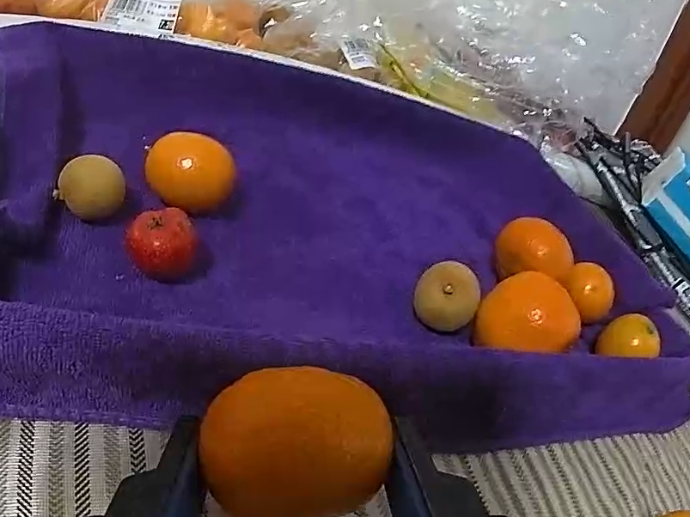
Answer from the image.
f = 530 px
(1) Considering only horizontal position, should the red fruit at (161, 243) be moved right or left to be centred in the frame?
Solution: Right.
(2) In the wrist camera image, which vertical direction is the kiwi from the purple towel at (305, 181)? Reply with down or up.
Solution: Down.
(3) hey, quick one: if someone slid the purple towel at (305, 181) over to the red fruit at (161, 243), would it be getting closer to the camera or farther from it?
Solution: Closer.
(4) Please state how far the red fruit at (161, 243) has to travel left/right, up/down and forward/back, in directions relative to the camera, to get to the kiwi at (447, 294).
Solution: Right: 102 mm, down: 17 mm and forward: 29 mm.
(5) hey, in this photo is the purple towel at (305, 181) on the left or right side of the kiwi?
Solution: Left.
